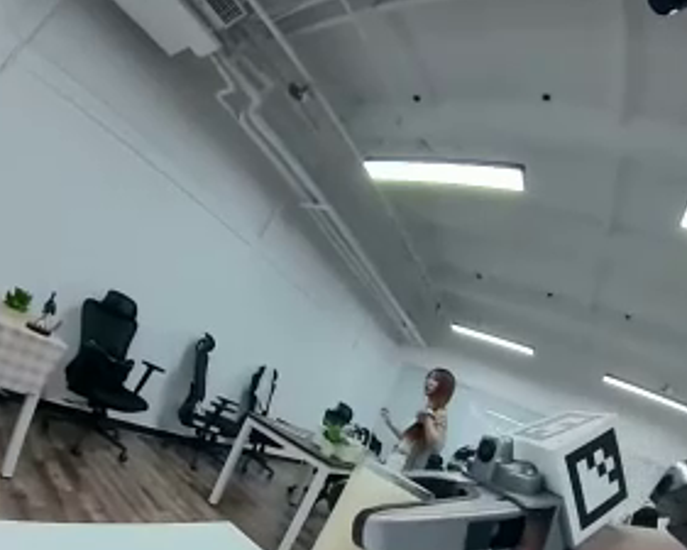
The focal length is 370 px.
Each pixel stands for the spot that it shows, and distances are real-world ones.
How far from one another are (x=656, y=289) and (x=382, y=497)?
4.715 meters

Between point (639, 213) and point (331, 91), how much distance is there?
298.2 centimetres

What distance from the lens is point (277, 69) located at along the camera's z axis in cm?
306.2

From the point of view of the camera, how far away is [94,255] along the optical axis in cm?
262.1

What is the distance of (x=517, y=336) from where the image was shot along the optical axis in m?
5.694

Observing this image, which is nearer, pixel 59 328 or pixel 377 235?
pixel 59 328

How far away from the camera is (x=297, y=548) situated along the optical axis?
2100 millimetres

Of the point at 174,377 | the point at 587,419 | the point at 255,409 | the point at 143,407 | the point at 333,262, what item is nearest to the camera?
the point at 587,419

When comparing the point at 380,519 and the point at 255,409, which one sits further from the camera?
the point at 255,409

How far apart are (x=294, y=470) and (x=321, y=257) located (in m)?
2.757

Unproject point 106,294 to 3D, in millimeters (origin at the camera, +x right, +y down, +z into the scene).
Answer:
(-1772, 54, 2550)

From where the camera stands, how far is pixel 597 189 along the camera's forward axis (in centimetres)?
305.3

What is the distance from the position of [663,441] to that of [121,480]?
21.545 ft

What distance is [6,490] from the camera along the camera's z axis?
114.6cm

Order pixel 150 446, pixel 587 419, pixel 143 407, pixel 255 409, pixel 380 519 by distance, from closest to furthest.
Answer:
pixel 380 519
pixel 587 419
pixel 143 407
pixel 150 446
pixel 255 409

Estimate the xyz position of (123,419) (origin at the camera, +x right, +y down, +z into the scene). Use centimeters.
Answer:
(-197.3, 116.6, 279.7)

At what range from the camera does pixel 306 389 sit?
190.53 inches

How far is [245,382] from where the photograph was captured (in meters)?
3.968

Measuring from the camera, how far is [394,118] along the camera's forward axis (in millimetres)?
3628

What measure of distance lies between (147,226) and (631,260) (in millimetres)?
4553

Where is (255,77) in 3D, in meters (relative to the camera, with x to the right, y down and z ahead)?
(-0.655, -1.573, 2.901)

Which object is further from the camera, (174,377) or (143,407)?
(174,377)

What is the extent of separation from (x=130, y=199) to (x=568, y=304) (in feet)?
16.913
